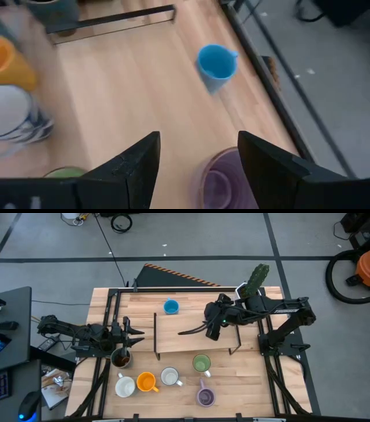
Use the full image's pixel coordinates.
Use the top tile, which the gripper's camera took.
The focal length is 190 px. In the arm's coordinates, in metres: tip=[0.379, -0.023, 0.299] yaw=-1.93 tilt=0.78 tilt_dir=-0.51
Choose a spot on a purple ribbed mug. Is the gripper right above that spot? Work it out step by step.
Purple ribbed mug: at (226, 180)
Where the gripper would land: (173, 166)
Offset right in the picture ≈ 0.073 m
Offset up in the picture ≈ -0.018 m
Picture right, in the arm's axes = (cos(yaw), sin(yaw)) = (cos(-1.93), sin(-1.93)) = (-0.352, -0.936)
Picture up, in the arm's axes = (-sin(yaw), cos(yaw)) = (0.936, -0.352)
Move = offset right × picture right + offset up × picture up = 0.073 × (-0.352, -0.936) + (-0.018) × (0.936, -0.352) = (-0.043, -0.062) m
Target = tip + move = (0.379, -0.023) + (-0.043, -0.062) = (0.336, -0.085) m
Length of the move = √((-0.043)² + (-0.062)²) = 0.075 m
Lined up (within 0.02 m)? 0.075 ≥ 0.02, so no
